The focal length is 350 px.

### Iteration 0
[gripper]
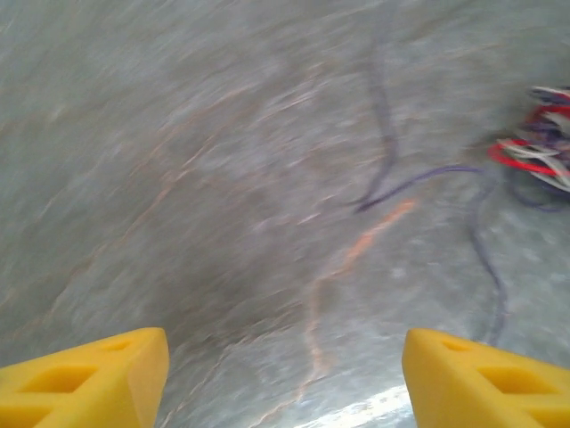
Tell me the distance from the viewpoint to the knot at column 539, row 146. 8.0 in
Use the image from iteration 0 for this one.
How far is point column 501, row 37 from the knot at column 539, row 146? 3.2 in

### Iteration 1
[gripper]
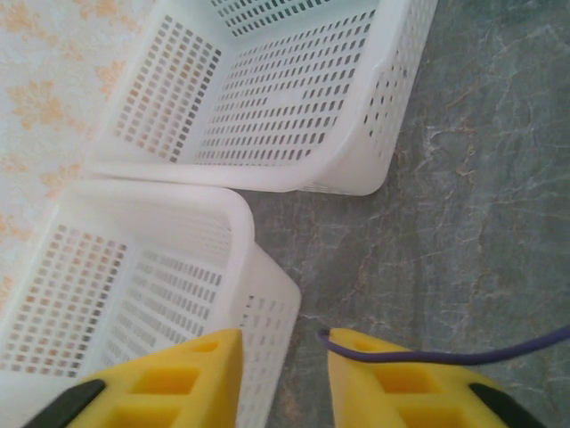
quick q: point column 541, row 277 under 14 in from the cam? yes
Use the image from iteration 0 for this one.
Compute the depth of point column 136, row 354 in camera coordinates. 3.0 in
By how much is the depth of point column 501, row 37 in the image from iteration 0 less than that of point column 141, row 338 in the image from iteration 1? 5.3 in

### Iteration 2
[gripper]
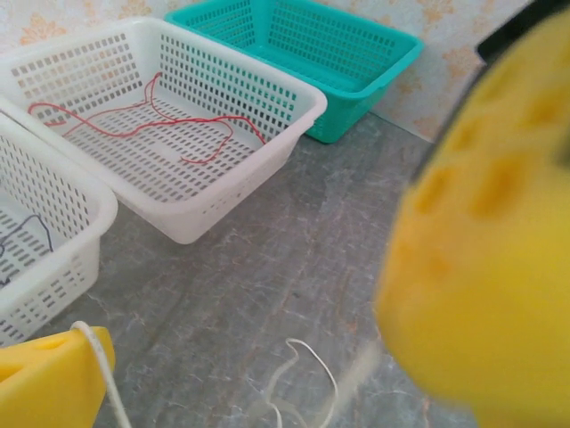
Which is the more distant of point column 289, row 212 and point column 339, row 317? point column 289, row 212
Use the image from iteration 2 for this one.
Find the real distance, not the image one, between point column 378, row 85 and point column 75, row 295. 16.4 in
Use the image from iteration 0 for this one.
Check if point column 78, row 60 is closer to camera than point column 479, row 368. no
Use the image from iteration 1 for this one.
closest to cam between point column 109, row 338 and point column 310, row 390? point column 310, row 390
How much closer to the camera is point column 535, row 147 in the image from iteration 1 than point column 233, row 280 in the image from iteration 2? 6.5 in
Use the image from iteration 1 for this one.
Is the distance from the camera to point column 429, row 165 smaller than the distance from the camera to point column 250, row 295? no
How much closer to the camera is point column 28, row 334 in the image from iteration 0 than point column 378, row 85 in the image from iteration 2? 11.5 in
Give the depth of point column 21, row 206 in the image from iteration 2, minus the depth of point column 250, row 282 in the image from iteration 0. 7.9 in
